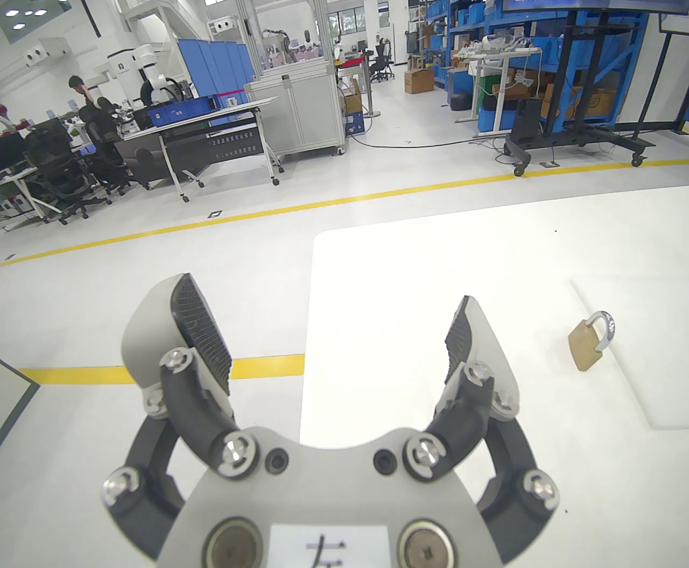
### Estimate the padlock at x=589, y=345's real width, not how big it looks in the image. Use centimeters.
3.4 cm

### please estimate depth for the padlock at x=589, y=345
Use centimeters.
24.8 cm

